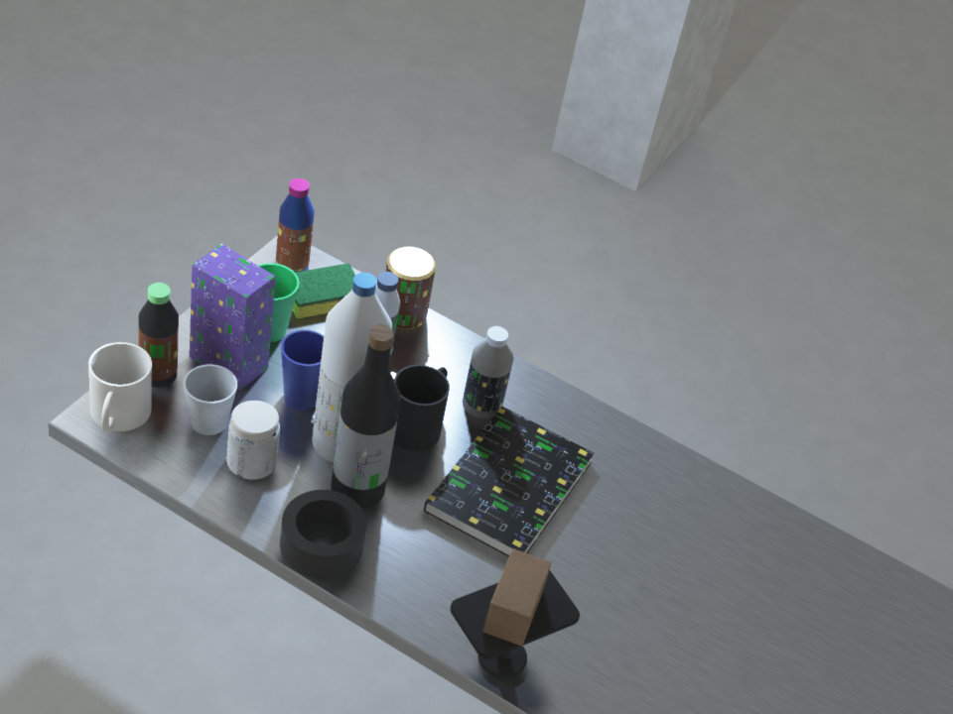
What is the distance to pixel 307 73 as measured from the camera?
440.3 cm

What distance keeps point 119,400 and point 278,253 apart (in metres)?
0.411

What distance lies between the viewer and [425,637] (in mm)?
2017

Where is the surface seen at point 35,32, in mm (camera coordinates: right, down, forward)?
(-1223, -901, 4348)

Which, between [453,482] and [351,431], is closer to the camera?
[351,431]

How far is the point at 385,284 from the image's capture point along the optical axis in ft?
7.429

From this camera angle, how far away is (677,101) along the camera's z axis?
417.5cm

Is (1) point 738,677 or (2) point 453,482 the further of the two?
(2) point 453,482

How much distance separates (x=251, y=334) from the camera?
2.212 metres

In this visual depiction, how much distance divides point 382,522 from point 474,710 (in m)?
0.993

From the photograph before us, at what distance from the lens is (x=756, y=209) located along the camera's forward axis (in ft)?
14.016

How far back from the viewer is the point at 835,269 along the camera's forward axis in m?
4.140

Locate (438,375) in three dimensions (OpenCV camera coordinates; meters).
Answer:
(-0.054, 0.026, 2.229)

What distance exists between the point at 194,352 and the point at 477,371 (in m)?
0.417

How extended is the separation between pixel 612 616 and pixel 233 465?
551mm

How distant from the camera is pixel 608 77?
13.384 ft

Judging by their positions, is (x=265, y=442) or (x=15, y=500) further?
(x=15, y=500)
